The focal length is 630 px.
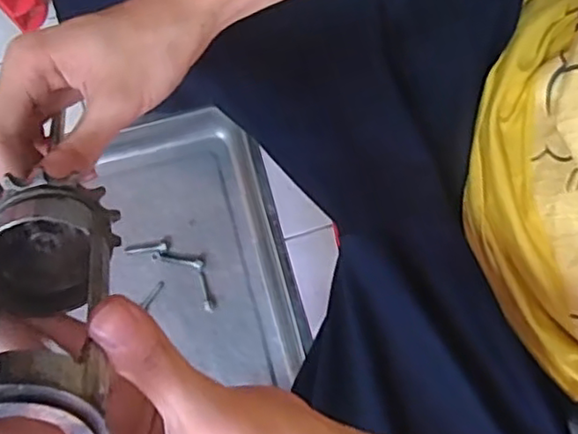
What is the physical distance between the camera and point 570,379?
429 mm

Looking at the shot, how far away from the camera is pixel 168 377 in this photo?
20.3 centimetres

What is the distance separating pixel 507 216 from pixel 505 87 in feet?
0.299

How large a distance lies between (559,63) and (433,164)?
107 millimetres

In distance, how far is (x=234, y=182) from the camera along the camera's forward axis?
70.5cm

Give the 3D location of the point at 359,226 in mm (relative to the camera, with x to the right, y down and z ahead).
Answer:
(50, 5, 463)

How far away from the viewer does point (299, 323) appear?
62.4 centimetres

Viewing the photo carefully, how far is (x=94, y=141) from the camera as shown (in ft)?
0.922

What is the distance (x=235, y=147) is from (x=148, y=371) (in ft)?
1.712

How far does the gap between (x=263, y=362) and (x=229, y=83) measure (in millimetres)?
322

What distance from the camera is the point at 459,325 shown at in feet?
1.484

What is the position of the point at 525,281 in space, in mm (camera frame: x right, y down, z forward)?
(156, 41, 438)

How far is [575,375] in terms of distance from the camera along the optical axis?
1.401 ft

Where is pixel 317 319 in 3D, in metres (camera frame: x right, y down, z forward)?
(0.039, 0.144, 0.936)

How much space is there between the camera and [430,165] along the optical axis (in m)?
0.467

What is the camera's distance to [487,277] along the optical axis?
1.499 feet

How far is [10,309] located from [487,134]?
13.33 inches
